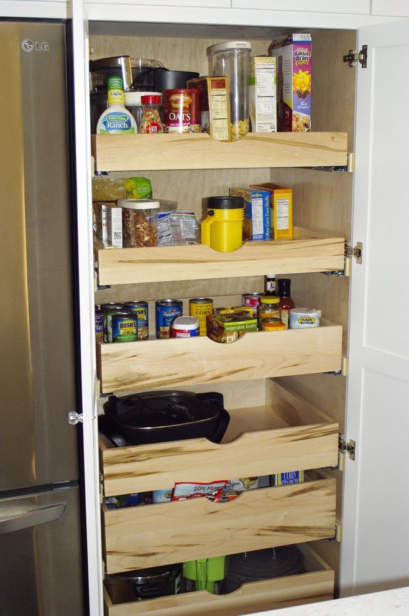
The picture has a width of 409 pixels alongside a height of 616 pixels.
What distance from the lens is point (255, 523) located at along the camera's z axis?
1.89 m

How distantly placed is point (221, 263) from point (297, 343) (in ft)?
1.02

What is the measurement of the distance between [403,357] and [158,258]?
0.63m

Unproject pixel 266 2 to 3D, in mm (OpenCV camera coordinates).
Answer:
(146, -720, 1643)

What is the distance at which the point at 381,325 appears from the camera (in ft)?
5.66

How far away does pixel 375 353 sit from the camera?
5.75 feet

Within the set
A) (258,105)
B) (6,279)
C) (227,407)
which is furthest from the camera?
(227,407)

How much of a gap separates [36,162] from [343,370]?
0.96 meters

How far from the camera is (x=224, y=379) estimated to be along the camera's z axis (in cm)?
182

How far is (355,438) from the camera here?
1.86m

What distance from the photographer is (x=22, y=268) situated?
1.49 meters

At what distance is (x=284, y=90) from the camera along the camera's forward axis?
1826mm

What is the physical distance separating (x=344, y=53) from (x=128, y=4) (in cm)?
58

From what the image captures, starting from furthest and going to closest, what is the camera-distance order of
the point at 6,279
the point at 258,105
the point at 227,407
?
the point at 227,407 → the point at 258,105 → the point at 6,279

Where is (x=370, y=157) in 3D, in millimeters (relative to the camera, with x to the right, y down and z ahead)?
(408, -371, 1717)

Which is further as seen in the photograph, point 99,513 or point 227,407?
point 227,407

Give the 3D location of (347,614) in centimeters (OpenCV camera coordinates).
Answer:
(18, 38, 87)

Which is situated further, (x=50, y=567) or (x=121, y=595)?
(x=121, y=595)

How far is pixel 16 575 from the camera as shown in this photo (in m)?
1.61

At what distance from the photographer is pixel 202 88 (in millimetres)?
1735

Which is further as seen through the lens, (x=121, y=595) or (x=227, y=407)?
(x=227, y=407)

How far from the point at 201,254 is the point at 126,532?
28.8 inches

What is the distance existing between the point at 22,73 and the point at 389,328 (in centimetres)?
101
